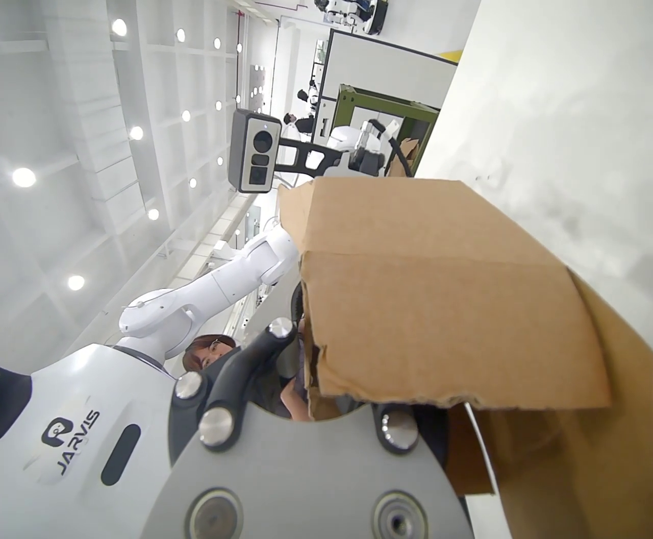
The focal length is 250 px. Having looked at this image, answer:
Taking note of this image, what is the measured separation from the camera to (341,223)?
90 mm

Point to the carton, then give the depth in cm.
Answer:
[432, 305], 6.4 cm

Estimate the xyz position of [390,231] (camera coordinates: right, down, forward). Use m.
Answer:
(0.026, -0.010, 0.085)

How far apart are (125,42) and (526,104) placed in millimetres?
5963

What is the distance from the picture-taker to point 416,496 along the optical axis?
44mm

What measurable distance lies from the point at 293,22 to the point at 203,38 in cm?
215.6

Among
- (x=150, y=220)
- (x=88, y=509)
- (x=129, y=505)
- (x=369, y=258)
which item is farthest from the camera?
(x=150, y=220)

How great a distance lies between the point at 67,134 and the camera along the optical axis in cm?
351.3

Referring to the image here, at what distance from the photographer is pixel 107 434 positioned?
0.284 meters

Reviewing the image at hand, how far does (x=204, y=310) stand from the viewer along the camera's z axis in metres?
0.507

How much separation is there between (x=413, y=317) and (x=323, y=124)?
1.612m

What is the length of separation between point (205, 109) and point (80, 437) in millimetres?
7109

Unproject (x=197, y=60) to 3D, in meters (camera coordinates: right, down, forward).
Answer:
(-2.591, -4.412, 5.080)

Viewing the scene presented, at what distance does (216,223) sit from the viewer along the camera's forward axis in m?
6.545

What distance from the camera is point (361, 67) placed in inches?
51.36

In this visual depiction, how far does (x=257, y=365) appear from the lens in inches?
2.90

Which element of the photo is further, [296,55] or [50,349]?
[296,55]

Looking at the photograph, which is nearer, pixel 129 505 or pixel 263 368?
pixel 263 368
